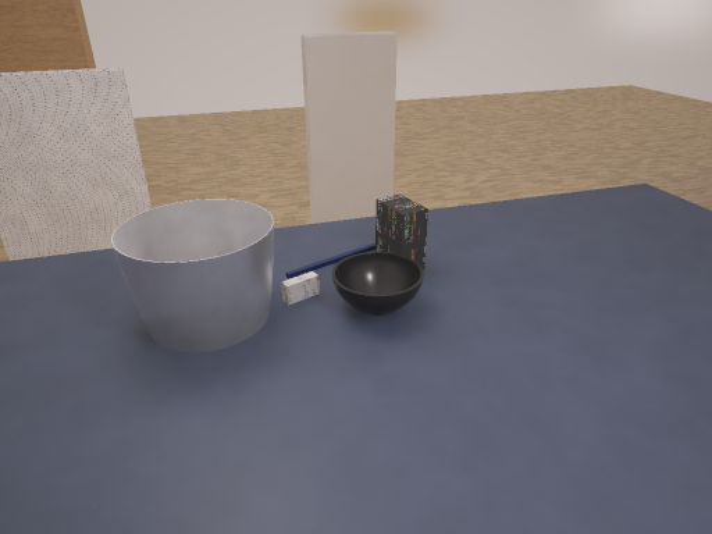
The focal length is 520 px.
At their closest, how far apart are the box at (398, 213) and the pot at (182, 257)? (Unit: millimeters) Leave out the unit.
187
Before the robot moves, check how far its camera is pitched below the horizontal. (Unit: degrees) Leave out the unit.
28
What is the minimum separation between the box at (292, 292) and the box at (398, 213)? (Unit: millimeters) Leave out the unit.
128
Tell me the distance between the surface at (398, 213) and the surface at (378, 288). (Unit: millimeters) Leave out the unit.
113
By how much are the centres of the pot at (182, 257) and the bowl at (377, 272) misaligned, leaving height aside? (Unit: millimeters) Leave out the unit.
228
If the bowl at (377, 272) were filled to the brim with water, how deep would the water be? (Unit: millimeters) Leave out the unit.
50
